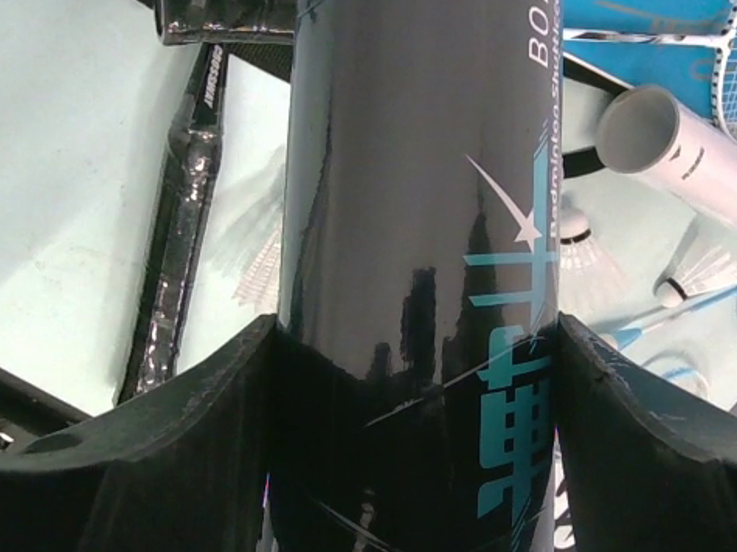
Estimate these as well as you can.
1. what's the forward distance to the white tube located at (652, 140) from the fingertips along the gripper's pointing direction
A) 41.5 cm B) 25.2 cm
B) 25.2 cm
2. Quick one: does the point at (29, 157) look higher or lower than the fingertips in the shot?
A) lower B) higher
B) higher
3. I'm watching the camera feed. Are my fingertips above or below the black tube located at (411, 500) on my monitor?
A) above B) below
A) above
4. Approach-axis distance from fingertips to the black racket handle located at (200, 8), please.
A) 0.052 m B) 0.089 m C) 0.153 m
C) 0.153 m
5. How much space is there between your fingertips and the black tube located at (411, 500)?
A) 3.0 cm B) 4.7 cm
B) 4.7 cm
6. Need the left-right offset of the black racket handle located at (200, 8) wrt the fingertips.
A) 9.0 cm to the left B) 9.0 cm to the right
A) 9.0 cm to the left
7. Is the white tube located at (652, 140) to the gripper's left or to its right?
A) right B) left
A) right
